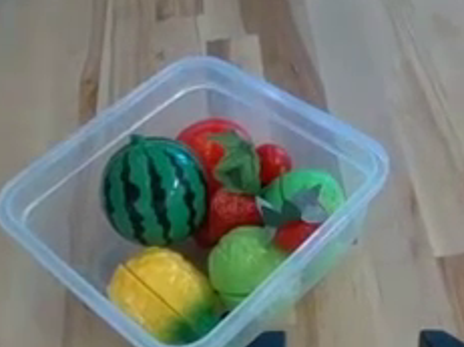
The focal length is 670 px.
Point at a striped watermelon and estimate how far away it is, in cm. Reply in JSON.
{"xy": [153, 191], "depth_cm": 36.8}
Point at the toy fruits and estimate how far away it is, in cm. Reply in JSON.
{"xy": [246, 261], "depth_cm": 35.2}
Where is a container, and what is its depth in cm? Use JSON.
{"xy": [171, 73], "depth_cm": 43.2}
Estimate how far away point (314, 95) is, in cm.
51.2
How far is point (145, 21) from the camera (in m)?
0.596
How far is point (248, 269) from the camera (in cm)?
35.1
